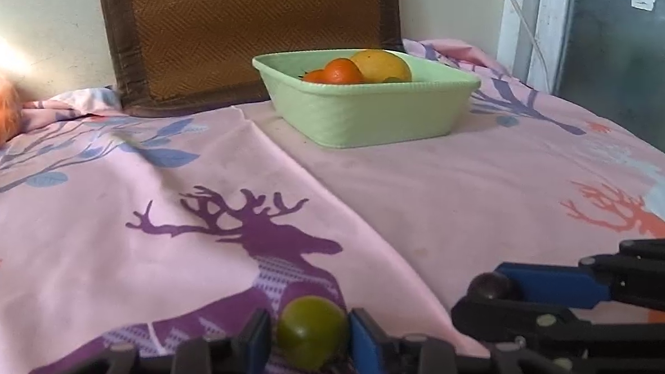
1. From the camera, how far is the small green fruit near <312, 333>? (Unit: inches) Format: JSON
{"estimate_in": 5.5}
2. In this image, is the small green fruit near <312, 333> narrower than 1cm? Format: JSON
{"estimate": false}
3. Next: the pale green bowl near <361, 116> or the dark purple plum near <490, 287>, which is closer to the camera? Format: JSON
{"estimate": "dark purple plum"}
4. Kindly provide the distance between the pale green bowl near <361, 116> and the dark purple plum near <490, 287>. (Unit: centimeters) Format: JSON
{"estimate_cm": 17.7}
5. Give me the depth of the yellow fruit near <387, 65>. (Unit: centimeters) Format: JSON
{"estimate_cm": 34.6}
